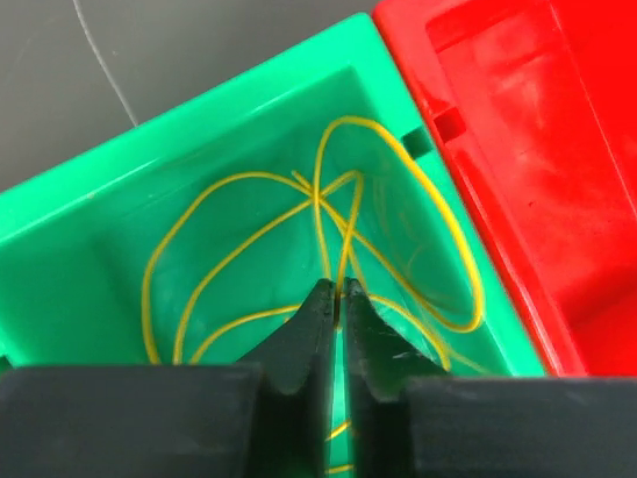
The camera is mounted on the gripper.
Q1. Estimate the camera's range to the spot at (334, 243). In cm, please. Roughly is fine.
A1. 19 centimeters

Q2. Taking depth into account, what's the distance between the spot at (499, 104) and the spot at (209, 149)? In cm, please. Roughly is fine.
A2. 14 centimeters

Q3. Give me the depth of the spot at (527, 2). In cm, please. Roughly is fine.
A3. 19 centimeters

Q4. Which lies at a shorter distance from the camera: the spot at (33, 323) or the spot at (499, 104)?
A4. the spot at (33, 323)

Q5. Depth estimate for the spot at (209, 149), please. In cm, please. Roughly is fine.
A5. 12 centimeters

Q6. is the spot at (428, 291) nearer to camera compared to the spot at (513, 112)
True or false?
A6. true

